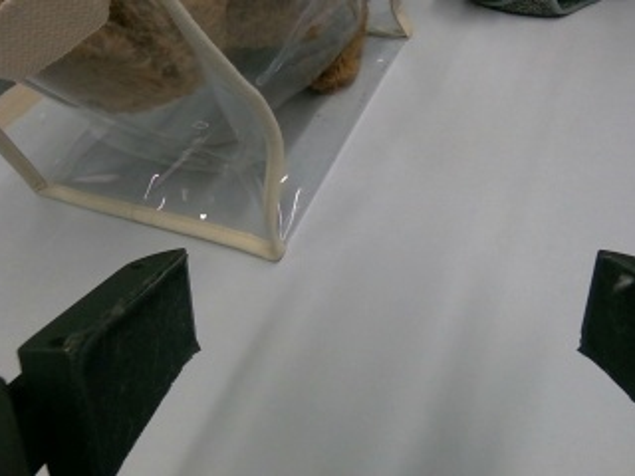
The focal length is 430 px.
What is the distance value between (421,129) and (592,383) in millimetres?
193

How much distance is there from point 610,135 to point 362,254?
0.19 m

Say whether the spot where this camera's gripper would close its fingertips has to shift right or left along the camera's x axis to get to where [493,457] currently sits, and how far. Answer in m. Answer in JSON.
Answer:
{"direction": "right", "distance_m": 0.059}

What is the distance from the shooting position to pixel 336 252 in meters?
0.26

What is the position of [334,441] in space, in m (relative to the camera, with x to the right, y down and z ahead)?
(0.008, 0.094, 0.199)

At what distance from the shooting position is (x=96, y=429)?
2.49 inches

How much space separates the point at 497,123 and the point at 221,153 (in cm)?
20.1

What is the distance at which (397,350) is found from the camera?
218 millimetres

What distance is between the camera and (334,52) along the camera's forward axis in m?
0.33

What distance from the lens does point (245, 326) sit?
241 mm

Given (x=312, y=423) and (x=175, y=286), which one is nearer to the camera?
(x=175, y=286)

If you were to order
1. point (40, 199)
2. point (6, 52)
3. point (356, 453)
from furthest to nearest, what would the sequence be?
1. point (40, 199)
2. point (356, 453)
3. point (6, 52)

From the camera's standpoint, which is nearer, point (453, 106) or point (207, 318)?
point (207, 318)

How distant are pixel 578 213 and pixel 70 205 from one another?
34.1 centimetres

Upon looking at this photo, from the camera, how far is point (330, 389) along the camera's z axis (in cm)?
21.3

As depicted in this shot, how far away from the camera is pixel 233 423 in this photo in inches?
8.34

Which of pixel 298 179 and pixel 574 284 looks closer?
pixel 574 284

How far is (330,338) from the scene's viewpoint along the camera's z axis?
22.8 centimetres

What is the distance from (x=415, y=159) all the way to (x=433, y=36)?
0.15 m

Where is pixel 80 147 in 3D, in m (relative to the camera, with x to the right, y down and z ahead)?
(-0.190, -0.073, 0.359)

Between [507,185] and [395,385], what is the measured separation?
0.14 m

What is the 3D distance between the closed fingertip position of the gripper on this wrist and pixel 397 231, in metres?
0.15

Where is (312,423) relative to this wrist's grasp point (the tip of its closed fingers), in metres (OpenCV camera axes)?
(-0.020, 0.081, 0.093)

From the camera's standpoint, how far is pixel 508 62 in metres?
0.33

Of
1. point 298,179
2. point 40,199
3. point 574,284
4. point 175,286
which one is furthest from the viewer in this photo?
point 40,199

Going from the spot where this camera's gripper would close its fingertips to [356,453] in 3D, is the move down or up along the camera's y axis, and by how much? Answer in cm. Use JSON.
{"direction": "down", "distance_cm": 9.0}

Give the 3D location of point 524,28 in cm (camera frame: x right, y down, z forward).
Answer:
(17.7, -17.9, 35.3)
